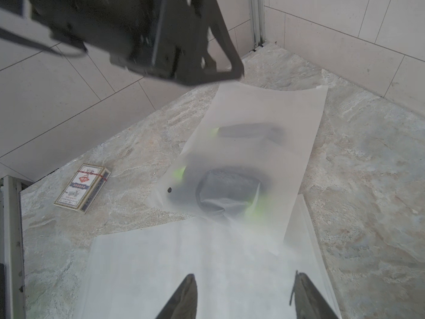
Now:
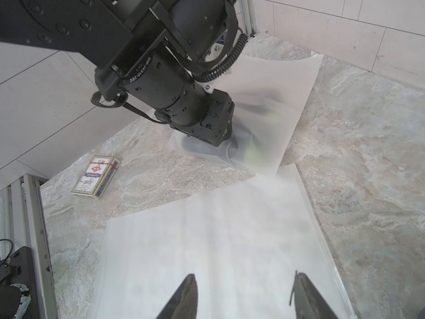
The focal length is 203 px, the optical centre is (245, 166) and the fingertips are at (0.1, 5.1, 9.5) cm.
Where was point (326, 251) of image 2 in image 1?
[331, 302]
